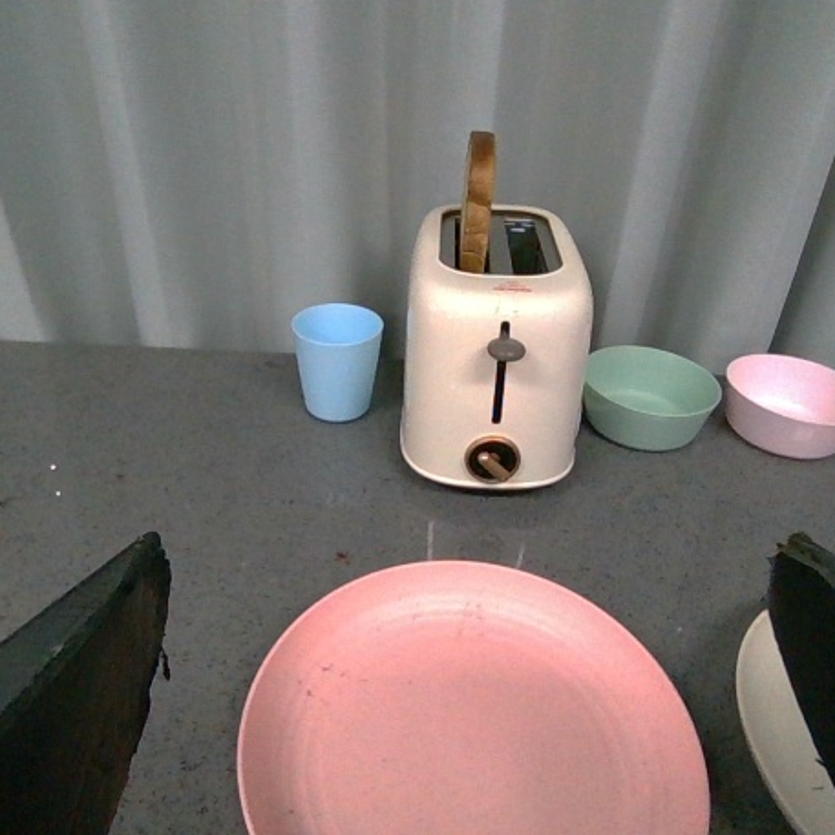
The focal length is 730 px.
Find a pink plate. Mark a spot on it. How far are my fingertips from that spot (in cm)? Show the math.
Where the fingertips would meet: pixel (464, 560), depth ≈ 10.2 cm
Pink plate: pixel (444, 697), depth ≈ 41.0 cm
Ahead = object depth - fingertip depth = 41.0 - 10.2 = 30.8 cm
Right of the fingertips ≈ 1.6 cm
Down from the fingertips ≈ 14.2 cm
Total distance = sqrt(ahead^2 + right^2 + down^2) = sqrt(30.8^2 + 1.6^2 + 14.2^2) = 34.0 cm
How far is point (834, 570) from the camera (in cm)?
8.9
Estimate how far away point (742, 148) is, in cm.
63.5
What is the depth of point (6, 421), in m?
0.638
